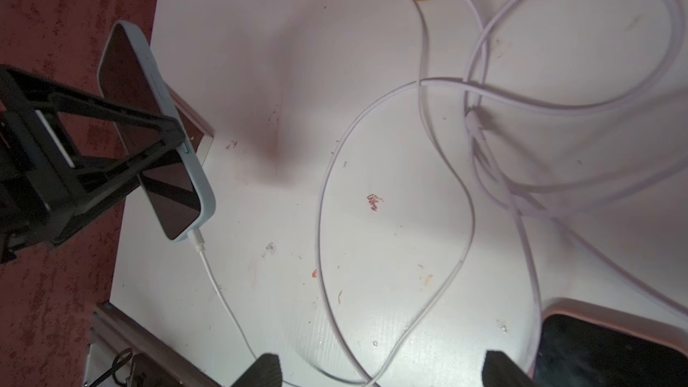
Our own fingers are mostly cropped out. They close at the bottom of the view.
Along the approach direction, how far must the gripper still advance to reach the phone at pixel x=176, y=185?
Roughly 13.0 centimetres.
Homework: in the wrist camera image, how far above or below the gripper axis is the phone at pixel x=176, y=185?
1.5 centimetres up.
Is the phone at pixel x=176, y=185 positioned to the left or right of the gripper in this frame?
Left.
